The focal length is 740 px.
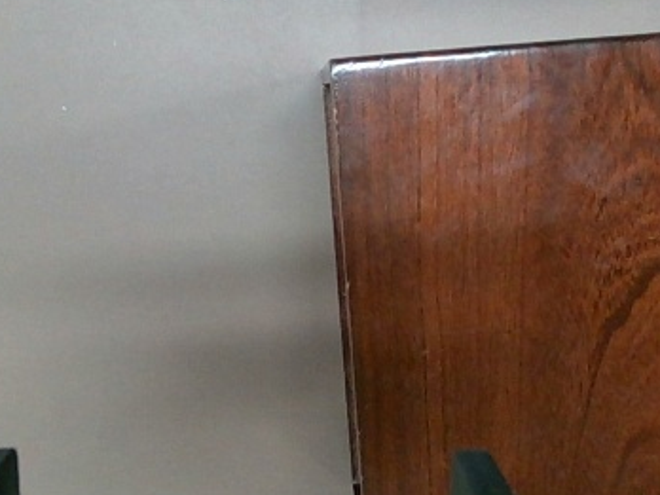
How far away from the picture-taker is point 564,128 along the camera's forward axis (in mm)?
363

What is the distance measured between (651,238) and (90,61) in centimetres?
40.7

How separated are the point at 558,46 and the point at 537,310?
0.13 m

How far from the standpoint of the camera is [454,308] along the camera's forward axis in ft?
1.24

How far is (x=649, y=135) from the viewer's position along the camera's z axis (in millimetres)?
366

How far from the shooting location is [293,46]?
0.55 m

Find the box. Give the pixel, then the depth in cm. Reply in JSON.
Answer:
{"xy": [600, 334], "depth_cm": 38.6}

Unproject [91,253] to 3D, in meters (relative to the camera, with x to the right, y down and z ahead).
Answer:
(-0.190, 0.004, 0.577)

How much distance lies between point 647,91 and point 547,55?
0.173ft

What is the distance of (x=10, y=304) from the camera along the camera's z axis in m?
0.58

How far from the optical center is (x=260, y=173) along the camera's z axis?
0.57 m

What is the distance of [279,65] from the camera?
1.814 ft

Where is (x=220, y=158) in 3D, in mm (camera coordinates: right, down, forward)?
(-85, -70, 566)

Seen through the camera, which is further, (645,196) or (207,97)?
(207,97)

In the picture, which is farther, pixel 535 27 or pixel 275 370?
pixel 275 370

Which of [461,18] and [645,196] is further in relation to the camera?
[461,18]

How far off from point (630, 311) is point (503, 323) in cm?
6.5

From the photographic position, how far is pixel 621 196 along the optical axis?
14.63 inches
